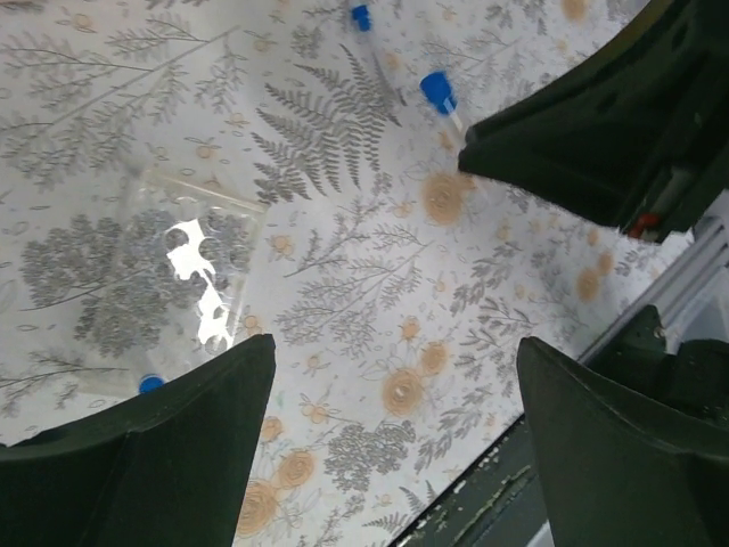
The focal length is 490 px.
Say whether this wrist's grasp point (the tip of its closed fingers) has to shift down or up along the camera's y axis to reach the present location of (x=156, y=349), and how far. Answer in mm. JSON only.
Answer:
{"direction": "down", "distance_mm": 29}

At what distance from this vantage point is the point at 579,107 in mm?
187

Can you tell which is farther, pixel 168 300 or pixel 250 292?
pixel 250 292

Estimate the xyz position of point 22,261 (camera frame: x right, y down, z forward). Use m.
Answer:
(-0.194, -0.007, 0.293)

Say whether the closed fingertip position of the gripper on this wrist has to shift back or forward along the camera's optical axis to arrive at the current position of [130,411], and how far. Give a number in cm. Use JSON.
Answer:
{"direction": "back", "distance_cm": 6.0}

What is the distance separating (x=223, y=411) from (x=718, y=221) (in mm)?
794

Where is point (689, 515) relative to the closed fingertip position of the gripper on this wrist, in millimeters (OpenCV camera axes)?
(30, 10, -92)

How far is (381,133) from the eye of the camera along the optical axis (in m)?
0.402

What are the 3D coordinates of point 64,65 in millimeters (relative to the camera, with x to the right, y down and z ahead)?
(-175, -121, 300)

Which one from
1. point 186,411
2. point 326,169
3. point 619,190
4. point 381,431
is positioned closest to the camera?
point 186,411

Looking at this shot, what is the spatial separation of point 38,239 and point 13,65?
0.097 meters

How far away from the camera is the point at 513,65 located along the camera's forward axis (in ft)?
1.538

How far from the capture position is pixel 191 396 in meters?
0.095

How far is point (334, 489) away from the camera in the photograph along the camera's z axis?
1.281 feet

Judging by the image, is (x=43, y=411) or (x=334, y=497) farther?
(x=334, y=497)

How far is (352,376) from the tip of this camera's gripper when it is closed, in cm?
25.5

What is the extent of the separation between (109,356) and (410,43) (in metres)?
0.330

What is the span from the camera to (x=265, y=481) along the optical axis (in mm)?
364

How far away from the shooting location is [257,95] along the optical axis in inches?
13.92

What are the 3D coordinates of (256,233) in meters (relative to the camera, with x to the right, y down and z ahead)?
(-0.076, -0.029, 0.356)

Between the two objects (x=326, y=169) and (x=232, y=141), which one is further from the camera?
(x=326, y=169)

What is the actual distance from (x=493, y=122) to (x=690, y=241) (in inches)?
22.40

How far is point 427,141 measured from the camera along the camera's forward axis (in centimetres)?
42.3

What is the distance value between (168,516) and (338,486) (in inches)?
13.15

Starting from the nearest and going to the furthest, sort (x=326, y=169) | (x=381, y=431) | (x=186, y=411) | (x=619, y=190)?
(x=186, y=411) < (x=619, y=190) < (x=326, y=169) < (x=381, y=431)

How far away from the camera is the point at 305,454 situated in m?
0.378

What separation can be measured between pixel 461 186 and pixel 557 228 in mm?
136
